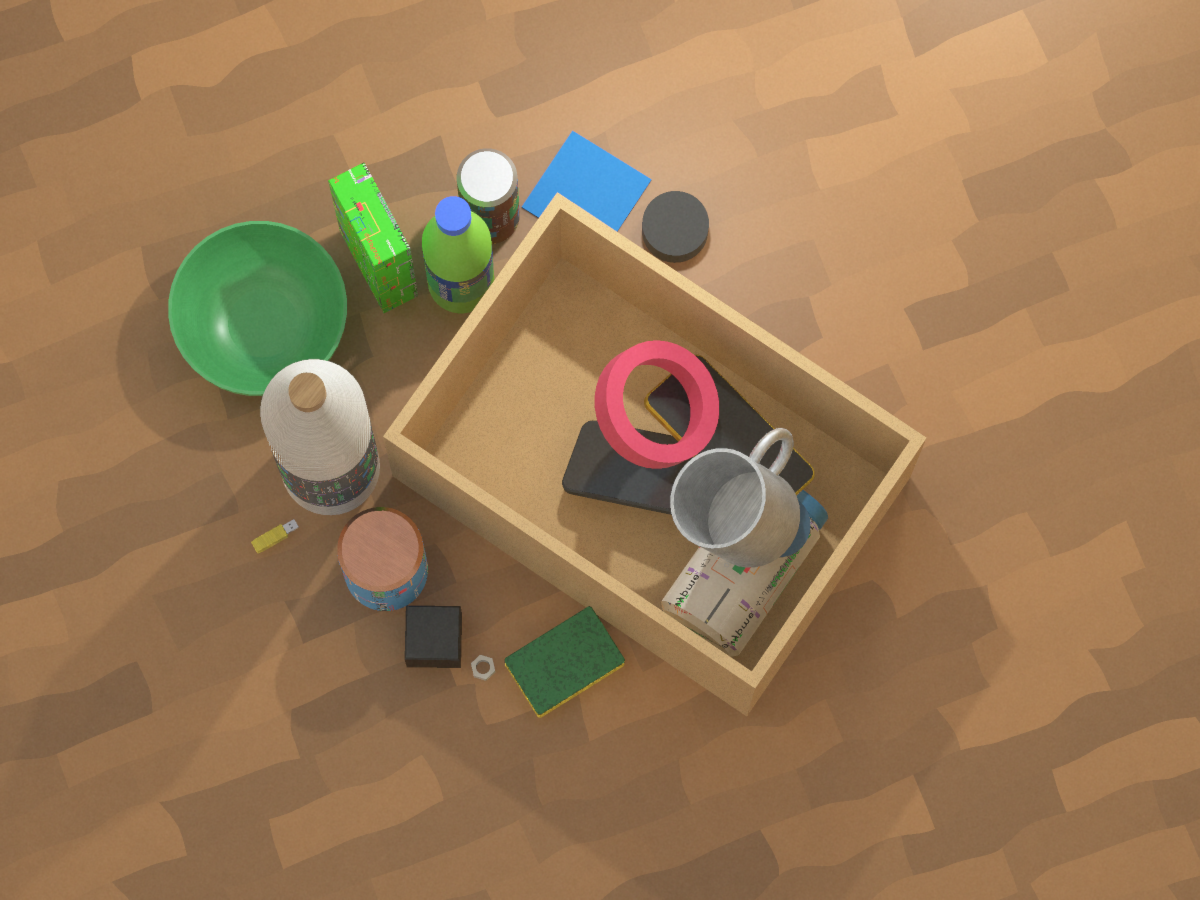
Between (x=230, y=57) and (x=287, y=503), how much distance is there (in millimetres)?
417

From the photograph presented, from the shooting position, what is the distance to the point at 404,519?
11.164 ft

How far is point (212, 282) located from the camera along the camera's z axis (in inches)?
139.36

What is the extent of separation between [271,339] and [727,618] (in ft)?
1.603

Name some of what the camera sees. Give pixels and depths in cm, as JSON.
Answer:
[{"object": "can", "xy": [491, 190], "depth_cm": 343.8}]

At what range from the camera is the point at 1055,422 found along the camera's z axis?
11.599 ft

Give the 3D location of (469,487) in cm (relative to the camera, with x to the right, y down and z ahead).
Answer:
(-11.0, 3.2, 334.8)

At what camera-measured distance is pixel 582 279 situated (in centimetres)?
355.7

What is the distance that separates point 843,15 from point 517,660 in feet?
2.188

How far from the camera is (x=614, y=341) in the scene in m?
3.546

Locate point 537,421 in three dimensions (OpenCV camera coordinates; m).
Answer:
(-0.056, -0.025, 3.530)

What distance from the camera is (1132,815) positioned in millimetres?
3464

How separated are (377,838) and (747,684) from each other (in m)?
0.374

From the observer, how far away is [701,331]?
347.8cm

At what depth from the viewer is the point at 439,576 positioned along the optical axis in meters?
3.504
